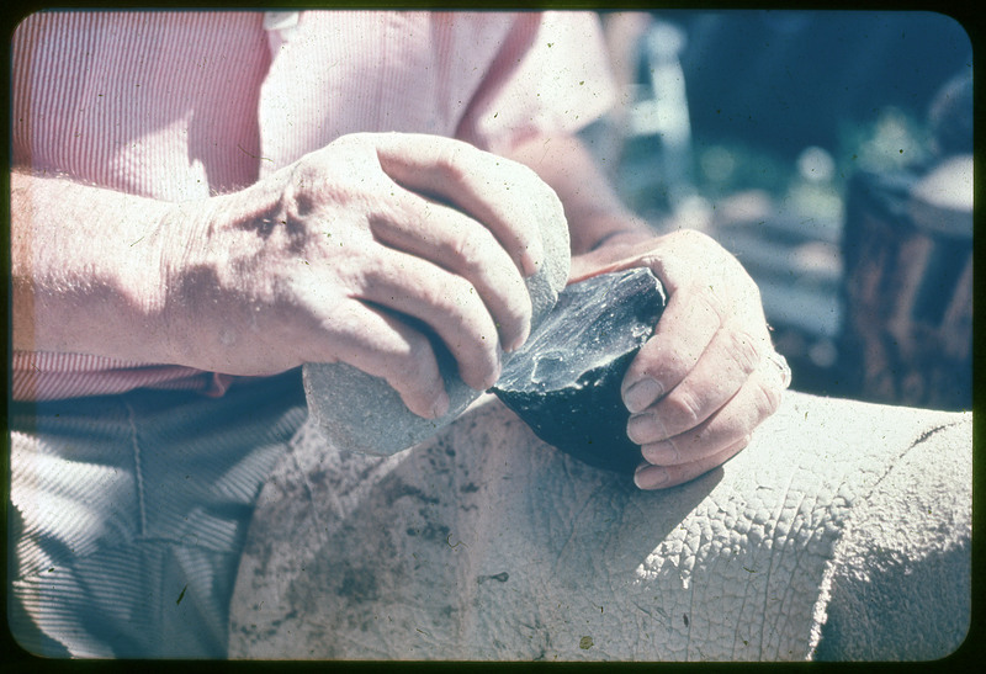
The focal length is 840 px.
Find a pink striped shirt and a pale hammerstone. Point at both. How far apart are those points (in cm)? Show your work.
Pink striped shirt: at (269, 110), depth ≈ 37.0 cm
Pale hammerstone: at (382, 406), depth ≈ 31.8 cm
Gap in the image plane ≈ 13.9 cm
Depth gap = 37.0 - 31.8 = 5.2 cm
Straight-line distance = √(gap in the image plane² + depth gap²) = √(13.9² + 5.2²) = 14.8 cm
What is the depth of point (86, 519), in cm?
36.0
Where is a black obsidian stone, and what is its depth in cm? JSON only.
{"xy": [586, 367], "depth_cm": 32.7}
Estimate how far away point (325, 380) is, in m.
0.315
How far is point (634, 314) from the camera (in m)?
0.342
